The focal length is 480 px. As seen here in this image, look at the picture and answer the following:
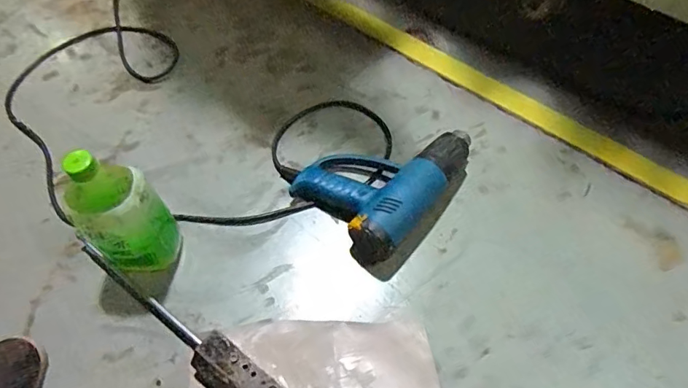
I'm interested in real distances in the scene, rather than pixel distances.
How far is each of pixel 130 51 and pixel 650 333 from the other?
0.935 m

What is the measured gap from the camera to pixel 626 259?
0.658m

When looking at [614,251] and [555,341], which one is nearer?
[555,341]

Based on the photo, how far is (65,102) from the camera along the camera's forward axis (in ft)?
2.632

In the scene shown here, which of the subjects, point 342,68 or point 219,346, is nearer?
point 219,346

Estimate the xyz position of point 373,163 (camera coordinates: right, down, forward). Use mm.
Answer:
(45, -46, 720)

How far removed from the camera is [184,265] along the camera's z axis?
665 mm

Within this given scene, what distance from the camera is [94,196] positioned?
569 millimetres

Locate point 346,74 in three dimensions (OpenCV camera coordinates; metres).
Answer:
(0.004, -0.211, 0.837)

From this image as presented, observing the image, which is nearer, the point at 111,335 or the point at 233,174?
the point at 111,335

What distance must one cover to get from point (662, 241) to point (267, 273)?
55.8 cm

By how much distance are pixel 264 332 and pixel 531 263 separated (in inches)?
14.73

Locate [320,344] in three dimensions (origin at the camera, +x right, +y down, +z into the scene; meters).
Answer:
(-0.030, 0.192, 0.605)

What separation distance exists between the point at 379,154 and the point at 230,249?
0.266 m

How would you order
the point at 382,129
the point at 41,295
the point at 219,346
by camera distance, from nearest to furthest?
the point at 219,346
the point at 41,295
the point at 382,129

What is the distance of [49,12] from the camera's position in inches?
36.04

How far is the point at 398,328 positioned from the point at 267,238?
22.3cm

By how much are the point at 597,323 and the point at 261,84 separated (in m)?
0.636

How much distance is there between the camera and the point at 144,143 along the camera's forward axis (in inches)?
30.07

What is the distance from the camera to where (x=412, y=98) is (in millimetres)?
800

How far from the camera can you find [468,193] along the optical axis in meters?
0.711

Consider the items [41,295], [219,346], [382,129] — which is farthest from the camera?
[382,129]

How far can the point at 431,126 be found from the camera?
0.770 metres
